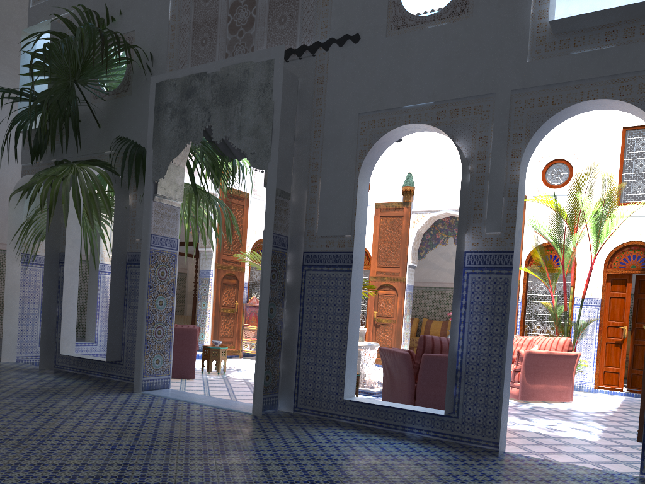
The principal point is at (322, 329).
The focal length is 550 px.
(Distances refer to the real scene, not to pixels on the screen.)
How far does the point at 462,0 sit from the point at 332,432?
262 centimetres

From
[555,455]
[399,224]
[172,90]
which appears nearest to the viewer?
[555,455]

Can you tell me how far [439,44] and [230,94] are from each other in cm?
140

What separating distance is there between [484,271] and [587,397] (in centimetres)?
422

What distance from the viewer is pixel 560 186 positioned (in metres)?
7.21

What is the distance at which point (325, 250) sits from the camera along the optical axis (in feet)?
12.1

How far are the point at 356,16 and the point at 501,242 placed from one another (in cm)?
178

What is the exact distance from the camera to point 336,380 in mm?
3628

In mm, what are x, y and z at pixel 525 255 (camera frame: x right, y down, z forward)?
(2737, -992, 7434)

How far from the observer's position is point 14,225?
5494 millimetres

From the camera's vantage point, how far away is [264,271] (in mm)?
3584

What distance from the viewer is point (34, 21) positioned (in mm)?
5469

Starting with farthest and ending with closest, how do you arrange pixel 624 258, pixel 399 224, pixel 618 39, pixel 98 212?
pixel 399 224 > pixel 624 258 > pixel 98 212 > pixel 618 39

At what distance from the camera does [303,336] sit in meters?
3.77

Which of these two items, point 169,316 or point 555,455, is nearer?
point 555,455

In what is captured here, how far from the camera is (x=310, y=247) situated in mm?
3742

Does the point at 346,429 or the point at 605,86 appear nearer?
the point at 605,86

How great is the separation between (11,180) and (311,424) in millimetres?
7173

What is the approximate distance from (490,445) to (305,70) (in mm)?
2746

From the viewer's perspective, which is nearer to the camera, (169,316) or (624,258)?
(169,316)

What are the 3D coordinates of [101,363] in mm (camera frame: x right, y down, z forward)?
(-1965, 302, 4897)

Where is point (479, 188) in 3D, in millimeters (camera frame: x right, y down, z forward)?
(894, -799, 3140)

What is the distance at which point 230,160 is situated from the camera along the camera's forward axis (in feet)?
16.6
